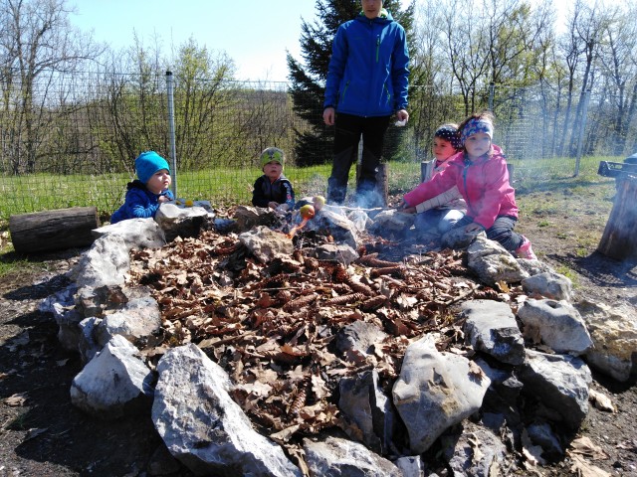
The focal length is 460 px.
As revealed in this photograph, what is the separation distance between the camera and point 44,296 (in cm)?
401

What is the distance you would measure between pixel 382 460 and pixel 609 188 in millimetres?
9861

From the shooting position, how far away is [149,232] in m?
4.16

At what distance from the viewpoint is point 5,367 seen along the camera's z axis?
296 cm

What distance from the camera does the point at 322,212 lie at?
401 cm

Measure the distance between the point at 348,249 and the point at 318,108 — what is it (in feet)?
19.5

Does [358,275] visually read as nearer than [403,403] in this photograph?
No

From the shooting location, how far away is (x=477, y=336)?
254 centimetres

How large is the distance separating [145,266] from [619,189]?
5.38 metres

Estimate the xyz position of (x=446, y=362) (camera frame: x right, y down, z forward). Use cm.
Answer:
(64, 62, 229)

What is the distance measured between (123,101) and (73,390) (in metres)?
6.22

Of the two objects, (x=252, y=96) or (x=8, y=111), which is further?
(x=252, y=96)

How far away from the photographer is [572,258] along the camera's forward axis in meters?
5.36

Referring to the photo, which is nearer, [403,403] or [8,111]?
[403,403]

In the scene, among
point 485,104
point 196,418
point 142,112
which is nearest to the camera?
point 196,418

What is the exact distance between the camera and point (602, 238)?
18.6 ft

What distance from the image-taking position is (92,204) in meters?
6.72

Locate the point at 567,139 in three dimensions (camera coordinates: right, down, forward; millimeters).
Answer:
(6713, -2666, 12406)

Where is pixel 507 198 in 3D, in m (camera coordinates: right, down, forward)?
(1.75, -0.37, 4.28)

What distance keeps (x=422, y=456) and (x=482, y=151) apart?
299 centimetres

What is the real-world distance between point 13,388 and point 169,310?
1.00 m

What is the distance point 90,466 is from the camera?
2086mm

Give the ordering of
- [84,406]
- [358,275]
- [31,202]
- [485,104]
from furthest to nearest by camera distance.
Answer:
[485,104] > [31,202] > [358,275] > [84,406]
